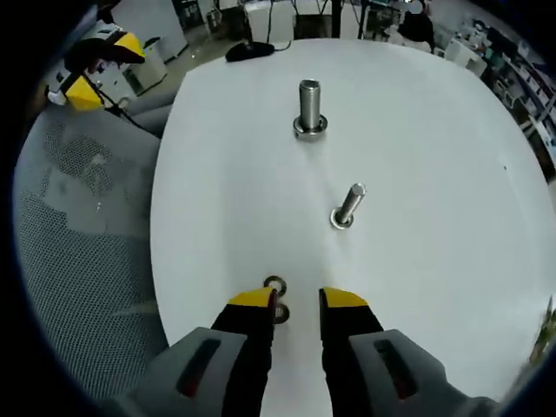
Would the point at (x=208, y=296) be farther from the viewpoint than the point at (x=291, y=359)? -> Yes.
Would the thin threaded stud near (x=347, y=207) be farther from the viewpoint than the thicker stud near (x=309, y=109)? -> No.
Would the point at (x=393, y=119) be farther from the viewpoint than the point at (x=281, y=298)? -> Yes.
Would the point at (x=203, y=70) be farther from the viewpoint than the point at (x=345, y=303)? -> Yes.
